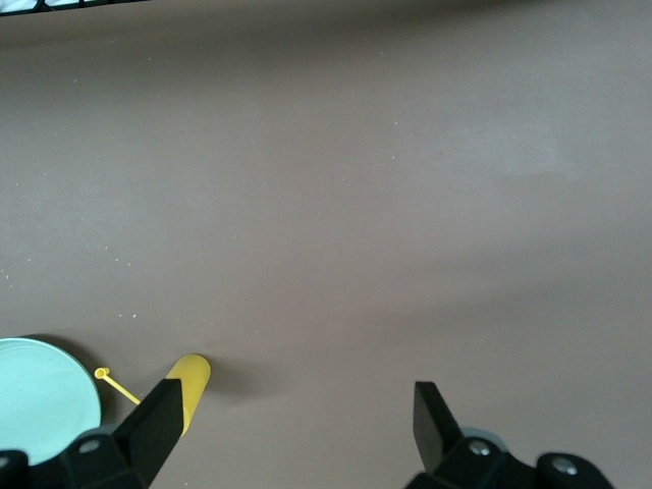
What distance is the spot at (225, 402) from the camera at?
[A] 531 mm
[B] 294 mm
[C] 1727 mm
[D] 958 mm
[A]
Estimate the camera's range to the spot at (71, 185).
[A] 319 mm
[B] 500 mm
[B]
Find the real distance, not the image one, between the spot at (469, 38) and the spot at (571, 40).
[A] 144 mm
[B] 69 mm
[A]
Judging by depth only, is the spot at (535, 416) nearer to the viewer than the spot at (120, 467)?
[A] Yes
[B] No
[B]
camera to the spot at (571, 40) distance pls
[A] 224 mm
[B] 347 mm
[C] 828 mm
[D] 536 mm
[D]
